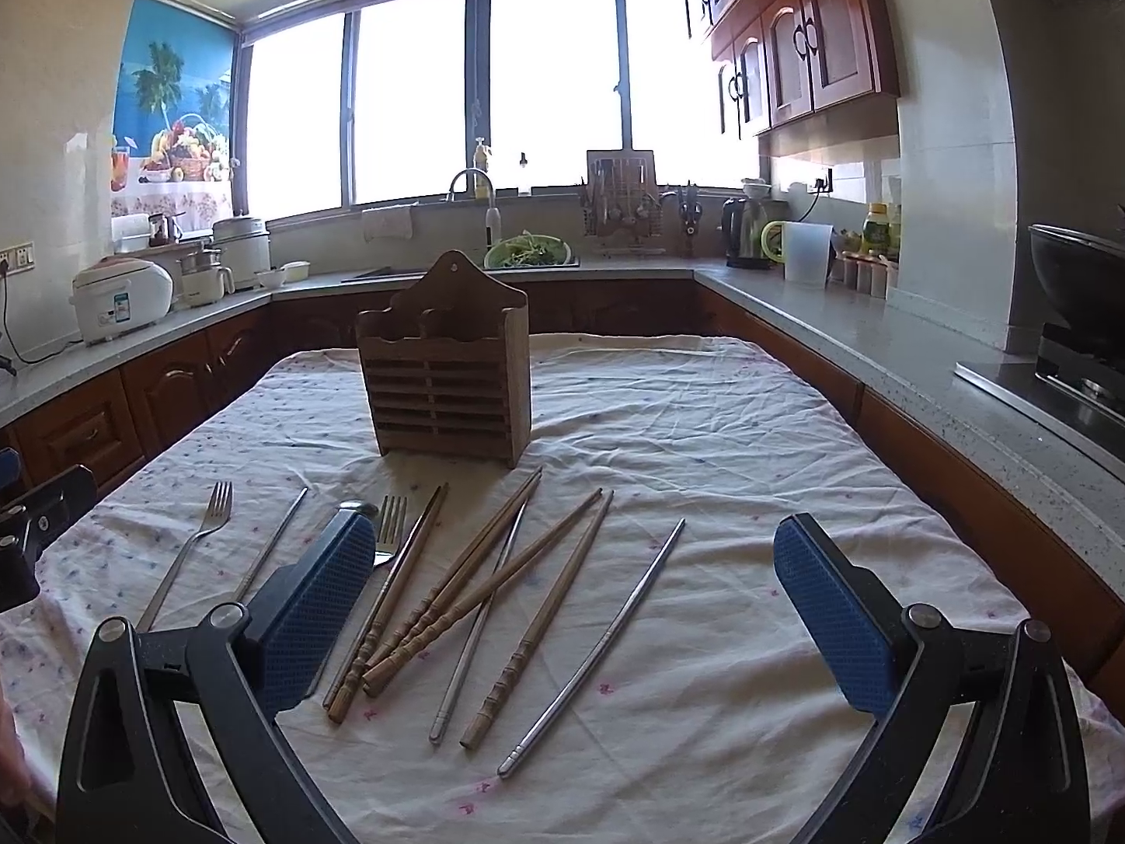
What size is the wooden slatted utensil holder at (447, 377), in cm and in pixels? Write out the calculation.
Physical span ≈ 18.7 cm
Opposite edges: (440, 257), (445, 453)
Apparent span = √((445 − 440)² + (453 − 257)²) = 196 px
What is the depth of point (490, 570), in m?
0.29
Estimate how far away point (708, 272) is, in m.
1.31
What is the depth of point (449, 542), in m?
0.32
